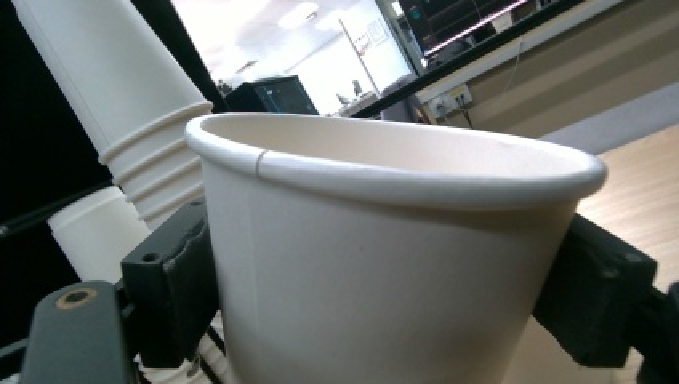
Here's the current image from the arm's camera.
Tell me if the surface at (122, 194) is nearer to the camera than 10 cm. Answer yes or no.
No
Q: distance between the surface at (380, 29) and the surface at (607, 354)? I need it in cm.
486 cm
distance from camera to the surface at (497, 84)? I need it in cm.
141 cm
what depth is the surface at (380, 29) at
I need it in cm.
441 cm
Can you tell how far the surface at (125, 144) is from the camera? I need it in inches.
9 in
